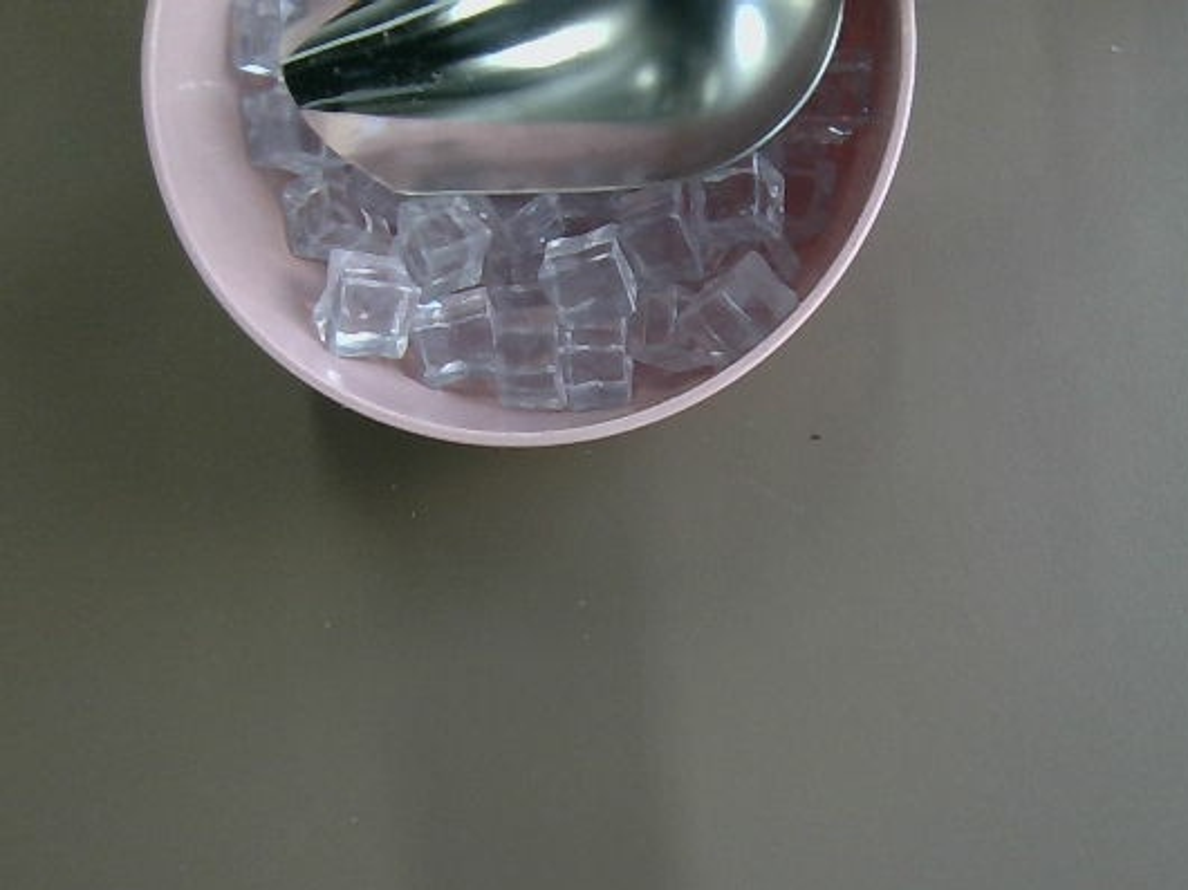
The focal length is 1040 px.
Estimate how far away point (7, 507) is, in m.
0.371
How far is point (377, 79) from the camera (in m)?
0.271
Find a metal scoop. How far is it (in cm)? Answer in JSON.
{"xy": [444, 95], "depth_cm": 26.9}
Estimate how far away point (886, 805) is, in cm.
35.4
